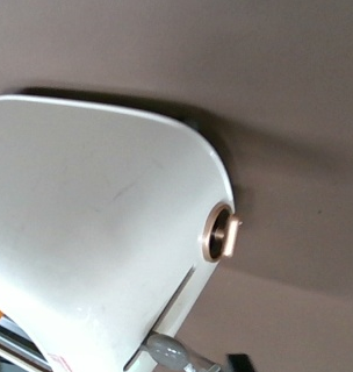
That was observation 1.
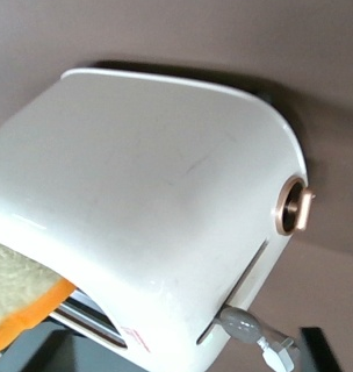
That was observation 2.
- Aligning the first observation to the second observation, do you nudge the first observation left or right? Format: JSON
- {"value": "right"}
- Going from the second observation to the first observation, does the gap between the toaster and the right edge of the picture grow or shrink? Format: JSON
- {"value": "grow"}
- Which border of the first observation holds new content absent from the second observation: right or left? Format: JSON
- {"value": "right"}
